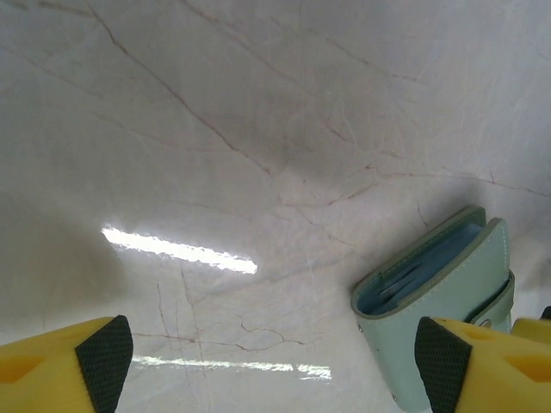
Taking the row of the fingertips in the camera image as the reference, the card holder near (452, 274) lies above it.
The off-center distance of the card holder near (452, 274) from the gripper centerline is 2.9 in right.
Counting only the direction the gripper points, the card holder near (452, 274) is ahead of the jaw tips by 1.7 in.
